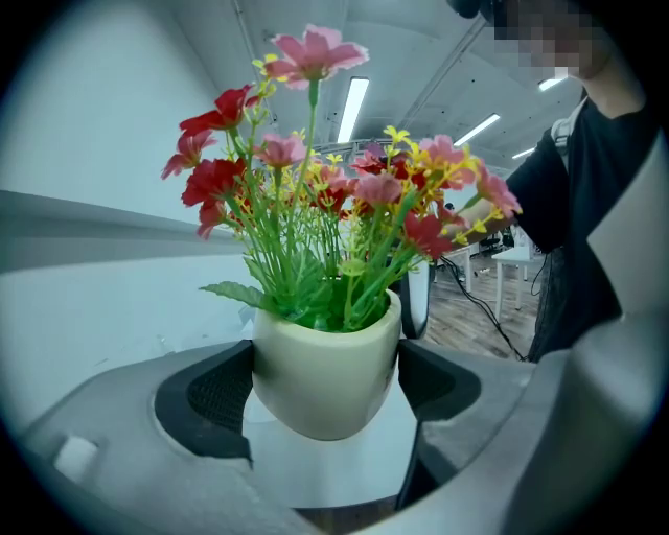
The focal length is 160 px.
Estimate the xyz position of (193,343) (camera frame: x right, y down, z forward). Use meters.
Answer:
(-0.772, 0.451, 0.670)

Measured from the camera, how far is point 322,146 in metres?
2.715

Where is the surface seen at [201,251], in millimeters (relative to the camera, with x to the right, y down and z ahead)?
(-941, -91, 961)

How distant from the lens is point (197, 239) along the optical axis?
932 mm

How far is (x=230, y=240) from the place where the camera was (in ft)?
4.702

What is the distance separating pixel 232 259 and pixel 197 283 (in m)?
0.578

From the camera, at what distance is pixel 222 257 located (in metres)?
1.229

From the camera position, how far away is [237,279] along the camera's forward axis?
1.412 metres

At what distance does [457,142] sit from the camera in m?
2.325

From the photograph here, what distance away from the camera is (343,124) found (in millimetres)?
1793

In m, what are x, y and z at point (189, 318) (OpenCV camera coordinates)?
(-0.818, 0.317, 0.710)

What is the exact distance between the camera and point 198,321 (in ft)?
2.512

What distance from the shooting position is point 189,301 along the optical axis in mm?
748
